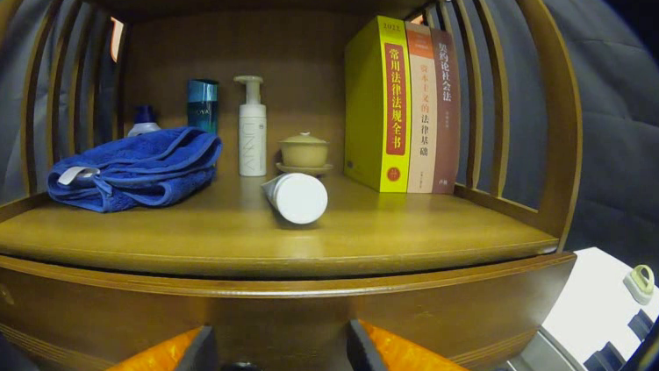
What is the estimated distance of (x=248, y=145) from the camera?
42.4 centimetres

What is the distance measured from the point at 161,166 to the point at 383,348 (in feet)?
0.801

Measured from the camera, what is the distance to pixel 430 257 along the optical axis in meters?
0.162

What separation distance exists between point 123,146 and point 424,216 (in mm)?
305

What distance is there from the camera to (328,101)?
0.475 metres

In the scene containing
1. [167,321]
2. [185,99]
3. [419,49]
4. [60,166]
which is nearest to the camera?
[167,321]

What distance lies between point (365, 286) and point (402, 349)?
43 mm

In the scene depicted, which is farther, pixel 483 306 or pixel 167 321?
pixel 483 306

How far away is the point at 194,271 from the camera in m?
0.134

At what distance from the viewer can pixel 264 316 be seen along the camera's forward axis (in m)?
0.124

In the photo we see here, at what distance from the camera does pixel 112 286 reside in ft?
0.350

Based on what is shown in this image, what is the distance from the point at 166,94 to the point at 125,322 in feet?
1.442

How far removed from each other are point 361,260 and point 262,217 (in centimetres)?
9.6

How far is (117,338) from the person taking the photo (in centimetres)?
11.0

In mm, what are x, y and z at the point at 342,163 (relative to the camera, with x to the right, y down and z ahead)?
(24, -44, 502)

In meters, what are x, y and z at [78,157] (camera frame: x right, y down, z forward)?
(-0.266, -0.046, 0.223)

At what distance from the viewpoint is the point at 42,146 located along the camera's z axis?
0.773 ft

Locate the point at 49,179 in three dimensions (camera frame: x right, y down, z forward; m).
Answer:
(-0.289, -0.020, 0.195)

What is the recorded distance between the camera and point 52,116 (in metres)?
0.218

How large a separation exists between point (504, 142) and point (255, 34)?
42.4 centimetres

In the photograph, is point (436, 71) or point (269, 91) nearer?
point (436, 71)

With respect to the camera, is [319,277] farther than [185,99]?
No

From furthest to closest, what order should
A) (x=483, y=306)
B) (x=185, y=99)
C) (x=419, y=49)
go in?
(x=185, y=99), (x=419, y=49), (x=483, y=306)
